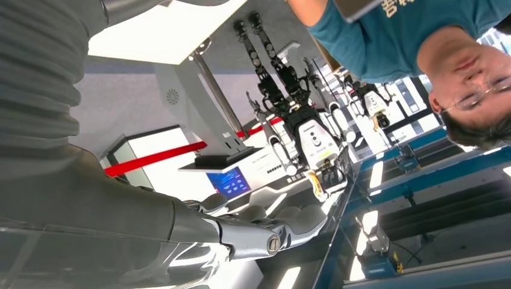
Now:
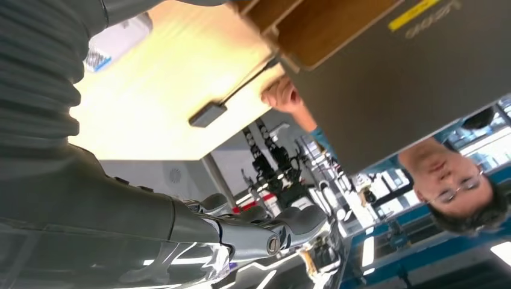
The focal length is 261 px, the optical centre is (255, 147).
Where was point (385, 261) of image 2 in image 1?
[393, 183]
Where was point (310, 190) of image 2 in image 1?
[319, 113]
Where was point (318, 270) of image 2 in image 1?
[324, 191]
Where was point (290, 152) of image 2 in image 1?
[298, 72]
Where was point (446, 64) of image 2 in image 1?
out of view
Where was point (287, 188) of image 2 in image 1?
[295, 110]
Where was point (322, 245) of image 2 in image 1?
[330, 168]
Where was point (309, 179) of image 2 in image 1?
[319, 103]
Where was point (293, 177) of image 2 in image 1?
[301, 99]
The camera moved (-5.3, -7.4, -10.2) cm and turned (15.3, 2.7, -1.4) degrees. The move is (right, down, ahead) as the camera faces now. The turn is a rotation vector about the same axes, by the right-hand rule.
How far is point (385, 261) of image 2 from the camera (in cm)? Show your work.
Same point in image 1: (393, 183)
Lens distortion: small
Corrected for the turn = (393, 183) rotated by (-15.3, -2.7, 1.4) degrees = (386, 260)
Disparity in x = 386 − 385 = 1 px, too small to triangulate
Depth by eye ≈ 427.5 cm
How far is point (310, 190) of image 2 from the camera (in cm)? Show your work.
Same point in image 1: (319, 113)
Lens distortion: small
Corrected for the turn = (319, 113) rotated by (-15.3, -2.7, 1.4) degrees = (306, 185)
Disparity in y = 185 − 190 = -5 px, too small to triangulate
Depth by eye ≈ 247.2 cm
